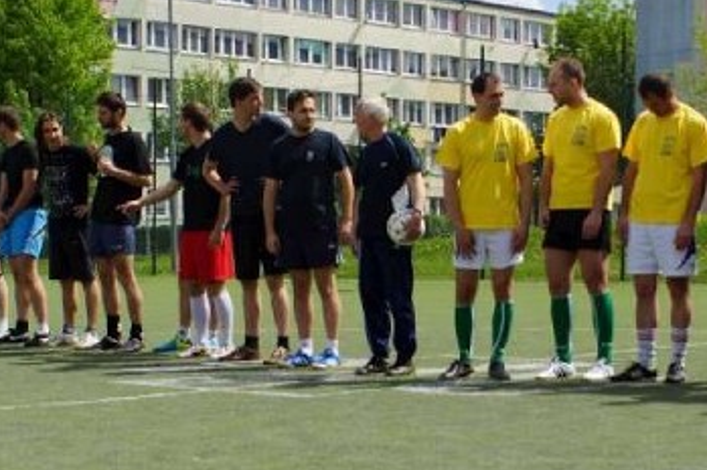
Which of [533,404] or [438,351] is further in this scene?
[438,351]

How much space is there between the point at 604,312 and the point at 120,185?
191 inches

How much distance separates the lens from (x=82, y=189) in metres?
15.8

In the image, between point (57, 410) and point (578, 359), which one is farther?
point (578, 359)

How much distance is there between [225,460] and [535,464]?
1.43 m

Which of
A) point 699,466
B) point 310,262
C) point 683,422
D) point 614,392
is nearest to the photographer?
point 699,466

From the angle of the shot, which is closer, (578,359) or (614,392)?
(614,392)

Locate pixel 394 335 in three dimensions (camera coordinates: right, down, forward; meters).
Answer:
(0.30, 0.75, 13.09)

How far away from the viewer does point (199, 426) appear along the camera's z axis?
953cm

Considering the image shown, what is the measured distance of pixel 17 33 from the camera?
68.4m

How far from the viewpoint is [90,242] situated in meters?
15.5

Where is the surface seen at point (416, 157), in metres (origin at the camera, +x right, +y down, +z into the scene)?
(0.48, -0.59, 13.38)

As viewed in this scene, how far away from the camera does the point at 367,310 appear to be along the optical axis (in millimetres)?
13189

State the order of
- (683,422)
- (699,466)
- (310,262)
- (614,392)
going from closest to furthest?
(699,466) → (683,422) → (614,392) → (310,262)

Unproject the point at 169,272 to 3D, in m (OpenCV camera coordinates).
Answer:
(-4.87, 1.01, 46.97)

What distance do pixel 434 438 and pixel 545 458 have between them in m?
0.89

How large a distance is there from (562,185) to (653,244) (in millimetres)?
805

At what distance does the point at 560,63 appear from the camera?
40.5 ft

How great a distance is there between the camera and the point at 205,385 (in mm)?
12098

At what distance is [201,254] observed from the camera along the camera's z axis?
14490 mm

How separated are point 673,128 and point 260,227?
3.61 meters

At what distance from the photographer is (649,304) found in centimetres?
1208

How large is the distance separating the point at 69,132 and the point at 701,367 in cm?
5380
